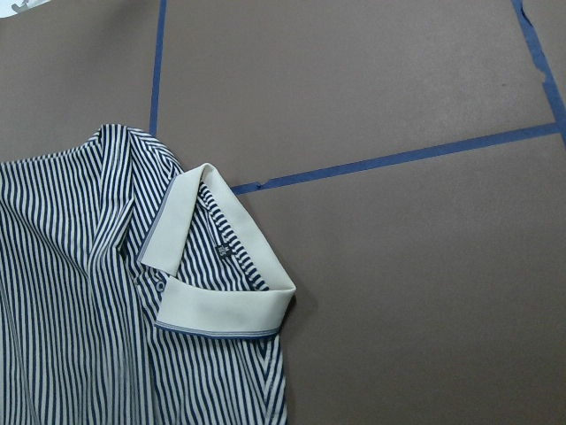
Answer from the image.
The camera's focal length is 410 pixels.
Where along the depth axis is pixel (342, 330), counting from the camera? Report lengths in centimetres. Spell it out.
Thirty-three centimetres
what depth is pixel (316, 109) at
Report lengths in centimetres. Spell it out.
Forty-two centimetres
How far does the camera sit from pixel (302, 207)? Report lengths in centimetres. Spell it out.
Thirty-eight centimetres
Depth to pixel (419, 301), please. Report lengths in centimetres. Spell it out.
Thirty-two centimetres
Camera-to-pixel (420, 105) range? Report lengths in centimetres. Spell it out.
Thirty-eight centimetres
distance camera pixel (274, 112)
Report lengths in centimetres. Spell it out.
Forty-three centimetres
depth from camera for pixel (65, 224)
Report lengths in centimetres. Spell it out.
Forty-six centimetres
